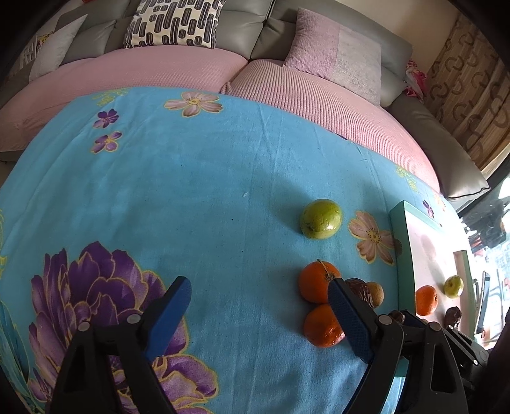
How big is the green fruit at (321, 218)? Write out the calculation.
Actual size: about 3.7 cm
Edges: (321, 199), (321, 239)
Size in the image = 239 - 199 = 40 px
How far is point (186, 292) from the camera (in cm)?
10.1
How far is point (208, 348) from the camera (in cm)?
11.2
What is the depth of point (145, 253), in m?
0.133
